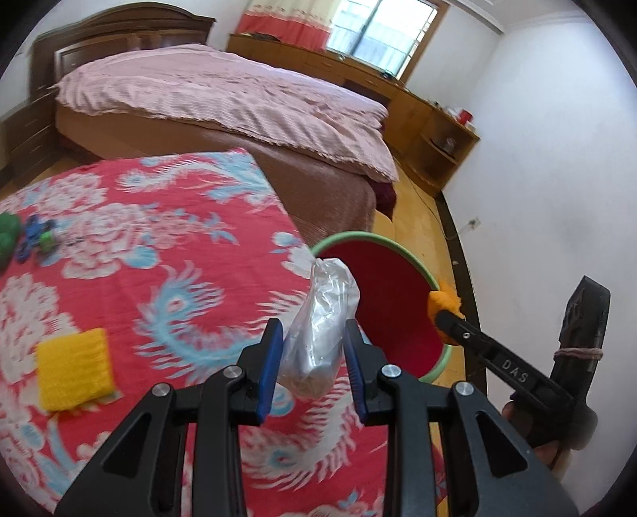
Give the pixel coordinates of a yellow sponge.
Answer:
[73, 368]

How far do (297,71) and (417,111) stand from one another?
1.49m

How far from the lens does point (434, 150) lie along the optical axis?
211.2 centimetres

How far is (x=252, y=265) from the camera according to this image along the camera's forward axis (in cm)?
24.1

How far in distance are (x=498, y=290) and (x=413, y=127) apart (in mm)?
2066

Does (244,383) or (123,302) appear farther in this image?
(123,302)

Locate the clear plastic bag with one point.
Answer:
(323, 318)

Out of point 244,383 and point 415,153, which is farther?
point 415,153

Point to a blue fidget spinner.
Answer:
[35,237]

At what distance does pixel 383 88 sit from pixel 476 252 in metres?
2.17

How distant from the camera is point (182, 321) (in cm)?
17.8

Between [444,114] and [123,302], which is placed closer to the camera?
[123,302]

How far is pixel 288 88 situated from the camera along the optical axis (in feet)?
3.54

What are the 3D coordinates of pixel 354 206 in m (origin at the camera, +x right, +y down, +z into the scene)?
(0.117, -0.174, 0.727)

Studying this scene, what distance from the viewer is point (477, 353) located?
0.14 m

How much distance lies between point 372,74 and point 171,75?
7.417 ft

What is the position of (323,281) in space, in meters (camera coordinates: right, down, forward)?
(0.004, 0.010, 0.131)

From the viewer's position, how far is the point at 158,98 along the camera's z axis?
0.63 metres

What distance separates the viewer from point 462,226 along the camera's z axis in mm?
1594

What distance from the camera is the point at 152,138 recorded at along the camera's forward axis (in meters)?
0.66
